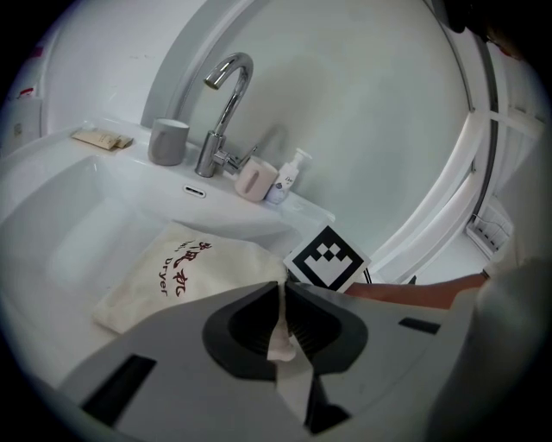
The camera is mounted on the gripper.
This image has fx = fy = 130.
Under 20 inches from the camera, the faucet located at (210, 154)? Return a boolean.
true
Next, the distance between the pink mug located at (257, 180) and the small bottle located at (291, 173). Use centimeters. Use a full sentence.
A straight line from the pink mug located at (257, 180) to the small bottle located at (291, 173) would be 9.7 centimeters long.
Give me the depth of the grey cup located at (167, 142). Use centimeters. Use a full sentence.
The distance between the lens and the grey cup located at (167, 142) is 19.5 centimeters.
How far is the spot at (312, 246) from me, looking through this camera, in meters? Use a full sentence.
Measured from the camera, the spot at (312, 246) is 0.115 meters away.
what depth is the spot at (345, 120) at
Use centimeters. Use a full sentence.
In this image, the depth of the spot at (345, 120) is roughly 41.9 centimeters.
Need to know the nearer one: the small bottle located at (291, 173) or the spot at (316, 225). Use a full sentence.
Checking the small bottle located at (291, 173) against the spot at (316, 225), the one with less depth is the small bottle located at (291, 173).
